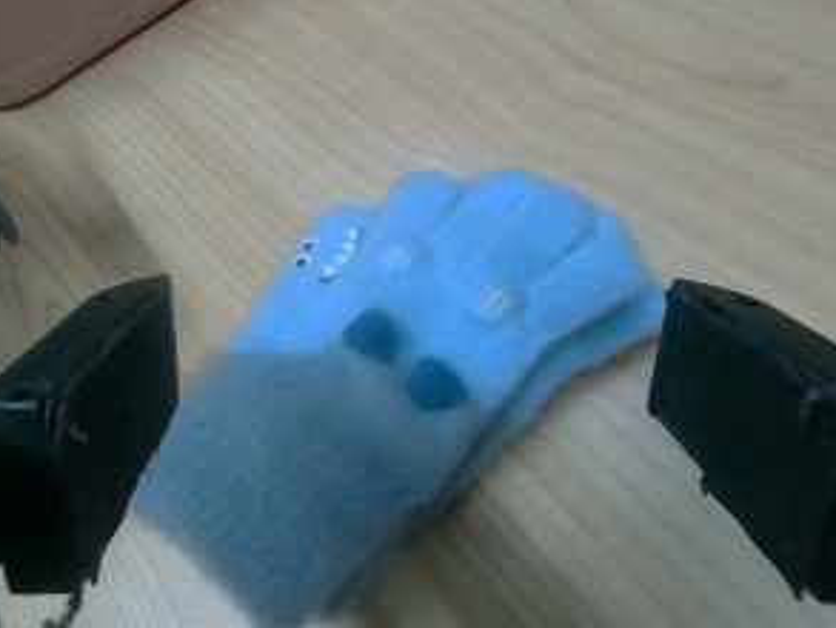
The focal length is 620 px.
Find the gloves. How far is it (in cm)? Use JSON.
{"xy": [420, 358], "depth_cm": 14.7}
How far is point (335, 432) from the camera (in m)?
0.134
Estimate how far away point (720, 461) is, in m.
0.081
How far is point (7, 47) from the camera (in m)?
0.258
